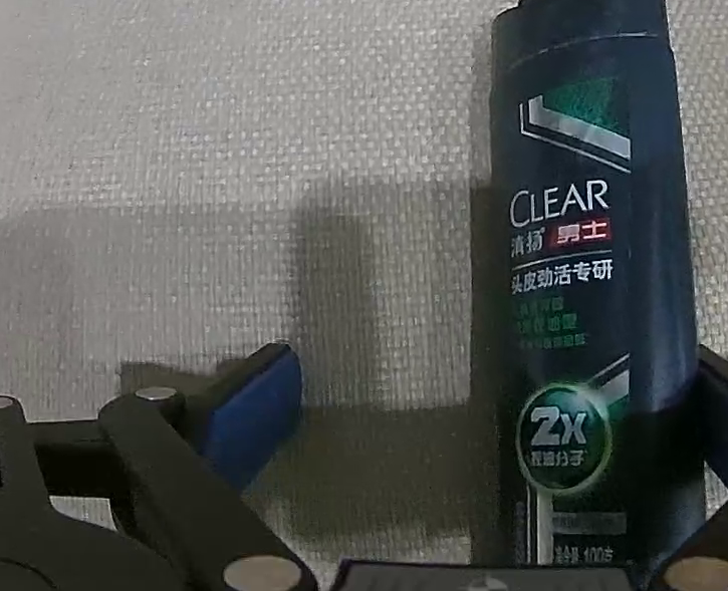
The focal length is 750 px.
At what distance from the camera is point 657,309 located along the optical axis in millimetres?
115

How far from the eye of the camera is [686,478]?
115 millimetres

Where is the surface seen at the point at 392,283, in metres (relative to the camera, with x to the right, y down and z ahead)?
(0.005, -0.002, 0.144)

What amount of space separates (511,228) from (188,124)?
0.08 meters

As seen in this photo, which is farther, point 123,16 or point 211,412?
point 123,16

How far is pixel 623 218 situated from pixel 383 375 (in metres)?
0.05

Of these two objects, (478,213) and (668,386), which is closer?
(668,386)

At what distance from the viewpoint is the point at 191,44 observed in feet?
0.55

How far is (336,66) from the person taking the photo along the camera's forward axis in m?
0.16

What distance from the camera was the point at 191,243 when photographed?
0.497 ft

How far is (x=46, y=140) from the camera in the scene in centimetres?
16.4

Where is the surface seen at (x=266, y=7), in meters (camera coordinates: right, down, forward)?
(-0.025, -0.067, 0.168)

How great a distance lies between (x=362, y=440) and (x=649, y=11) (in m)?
0.10

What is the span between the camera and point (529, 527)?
12.0cm

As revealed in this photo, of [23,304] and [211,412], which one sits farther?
[23,304]

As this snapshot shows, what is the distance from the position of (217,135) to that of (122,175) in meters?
0.02

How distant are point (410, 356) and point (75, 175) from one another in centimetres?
8.6

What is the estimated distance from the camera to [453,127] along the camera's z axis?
15.2 centimetres

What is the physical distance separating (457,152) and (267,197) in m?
0.04

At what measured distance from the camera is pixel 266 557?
0.07 m

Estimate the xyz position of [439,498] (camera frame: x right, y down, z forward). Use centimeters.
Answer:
(1.3, 3.7, 13.4)
